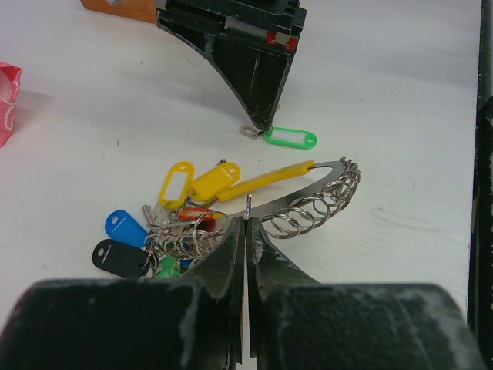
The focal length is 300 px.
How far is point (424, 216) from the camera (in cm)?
22.7
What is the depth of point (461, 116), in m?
0.286
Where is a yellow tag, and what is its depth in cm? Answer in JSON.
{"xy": [173, 194], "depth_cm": 24.8}
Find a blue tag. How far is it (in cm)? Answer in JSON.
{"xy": [122, 227], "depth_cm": 22.7}
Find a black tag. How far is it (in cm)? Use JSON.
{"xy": [115, 257], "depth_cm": 21.3}
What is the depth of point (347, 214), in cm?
23.1
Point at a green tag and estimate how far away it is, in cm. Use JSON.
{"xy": [300, 139], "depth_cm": 27.4}
